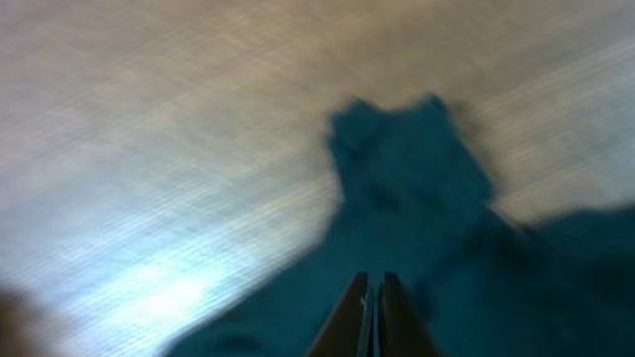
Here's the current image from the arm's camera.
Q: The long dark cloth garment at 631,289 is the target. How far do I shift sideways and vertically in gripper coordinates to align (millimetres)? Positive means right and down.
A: [96, 41]
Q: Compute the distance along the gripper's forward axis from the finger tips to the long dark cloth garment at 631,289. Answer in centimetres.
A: 4.1
